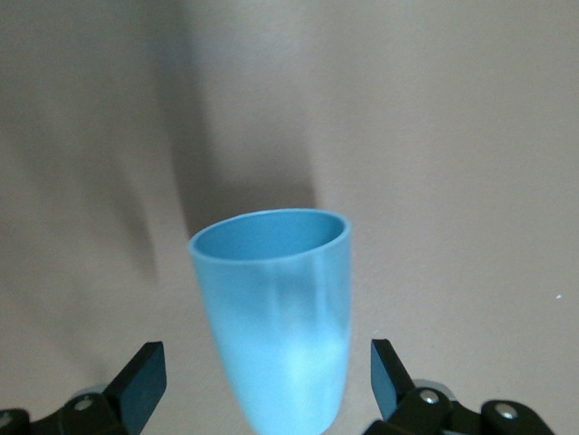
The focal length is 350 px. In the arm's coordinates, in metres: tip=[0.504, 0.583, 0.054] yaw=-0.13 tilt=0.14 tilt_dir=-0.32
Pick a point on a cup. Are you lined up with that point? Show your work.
Cup: pixel (277, 308)
Where the gripper would land: (268, 346)
Gap right in the picture ≈ 0.002 m
Gap up in the picture ≈ 0.026 m
Picture right, in the arm's axes = (cos(yaw), sin(yaw)) = (cos(-0.13), sin(-0.13)) = (0.992, -0.130)
Picture up, in the arm's axes = (-sin(yaw), cos(yaw)) = (0.130, 0.992)
Move = gap right * picture right + gap up * picture up = 0.002 * (0.992, -0.130) + 0.026 * (0.130, 0.992) = (0.005, 0.026) m
Target = tip + move = (0.504, 0.583) + (0.005, 0.026) = (0.509, 0.609) m
Distance to move = sqrt(0.005^2 + 0.026^2) = 0.026 m
Lined up (within 0.02 m)? 0.026 >= 0.02, so no
